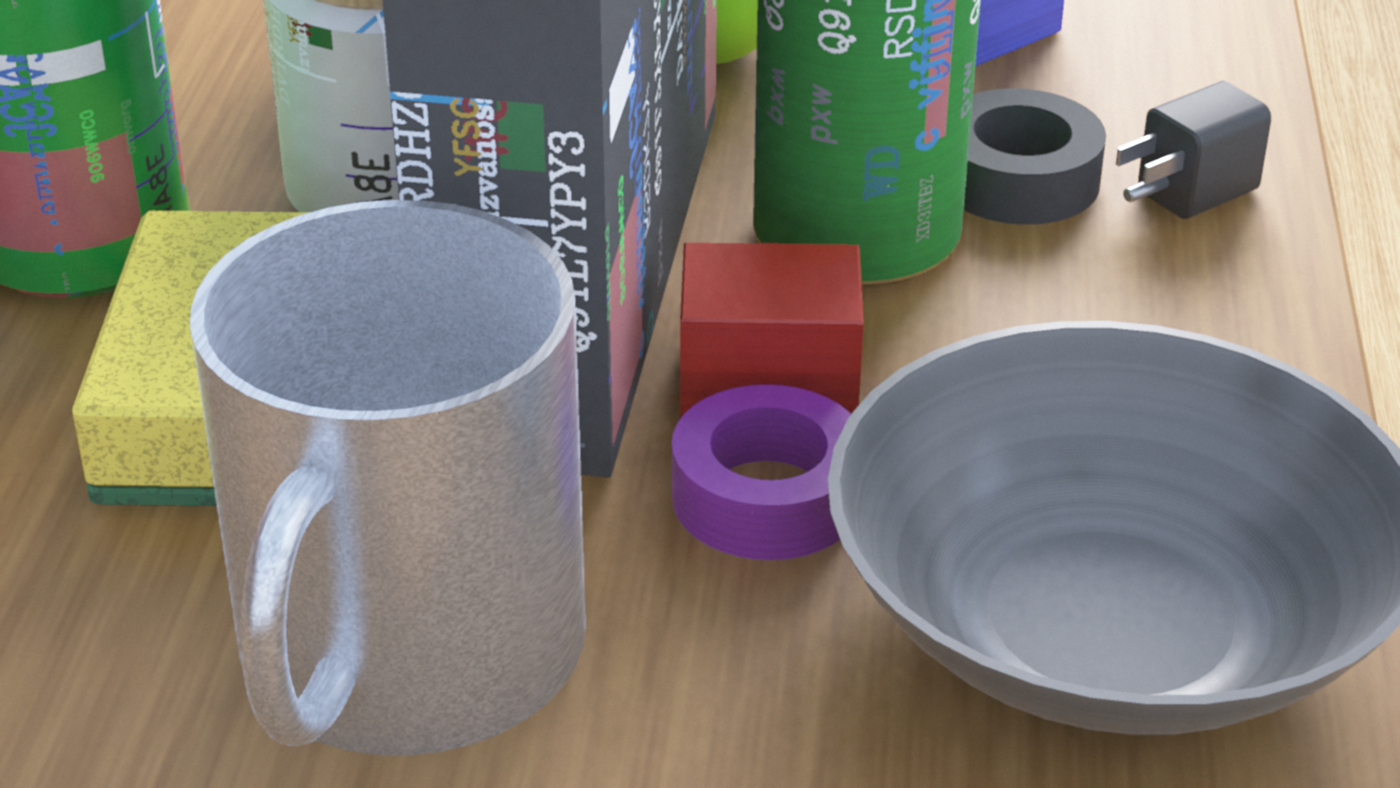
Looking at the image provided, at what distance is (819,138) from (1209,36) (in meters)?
0.226

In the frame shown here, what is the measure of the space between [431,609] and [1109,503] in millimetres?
199

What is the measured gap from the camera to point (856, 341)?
2.235 ft

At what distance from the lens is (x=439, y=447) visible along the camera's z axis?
0.540 meters

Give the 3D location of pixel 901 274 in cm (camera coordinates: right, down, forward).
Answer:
(6.2, -3.7, 74.9)

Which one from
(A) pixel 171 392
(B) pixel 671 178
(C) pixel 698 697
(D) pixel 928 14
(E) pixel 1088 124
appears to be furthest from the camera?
(E) pixel 1088 124

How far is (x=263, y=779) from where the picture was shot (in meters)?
0.587

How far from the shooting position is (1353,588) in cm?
61.2

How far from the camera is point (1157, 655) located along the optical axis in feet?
2.025

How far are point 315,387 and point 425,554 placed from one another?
0.277 feet

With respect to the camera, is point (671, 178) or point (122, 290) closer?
point (122, 290)

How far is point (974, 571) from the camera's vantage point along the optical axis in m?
0.642

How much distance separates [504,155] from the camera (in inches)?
24.41

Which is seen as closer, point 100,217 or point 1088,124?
point 100,217

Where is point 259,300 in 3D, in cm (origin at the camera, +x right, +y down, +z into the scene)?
(-10.7, -2.3, 59.5)

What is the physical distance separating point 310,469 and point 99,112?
8.45 inches

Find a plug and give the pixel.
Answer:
[1200,150]

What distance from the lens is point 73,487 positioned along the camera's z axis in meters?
0.675
